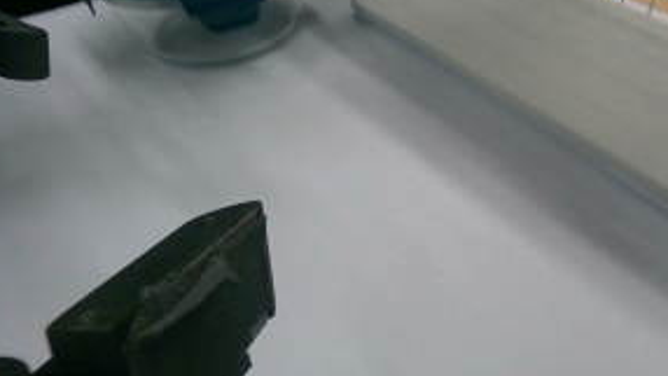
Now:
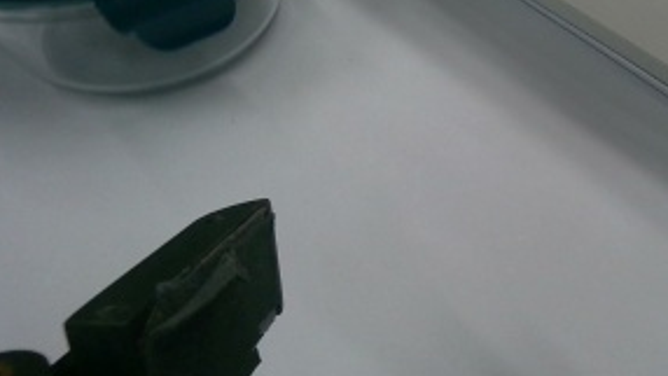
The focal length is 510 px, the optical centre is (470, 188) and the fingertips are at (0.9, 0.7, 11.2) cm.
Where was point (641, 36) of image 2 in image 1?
[633, 155]
